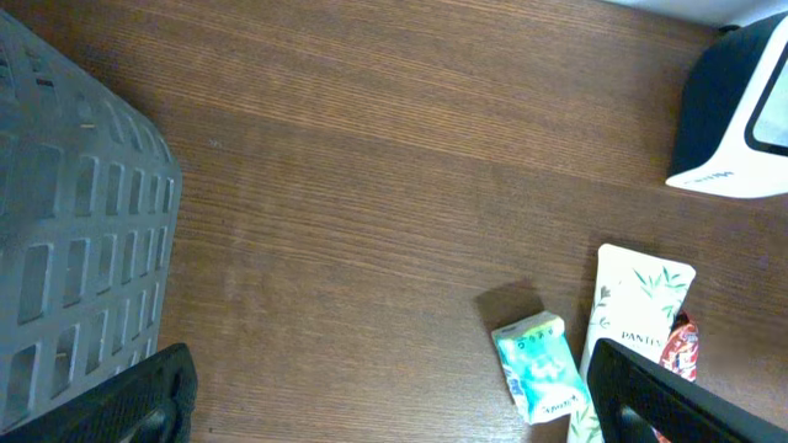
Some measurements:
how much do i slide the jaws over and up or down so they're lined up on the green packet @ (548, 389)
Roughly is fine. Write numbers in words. Right eleven centimetres, down seventeen centimetres.
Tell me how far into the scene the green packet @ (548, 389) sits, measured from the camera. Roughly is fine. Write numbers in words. Thirty centimetres.
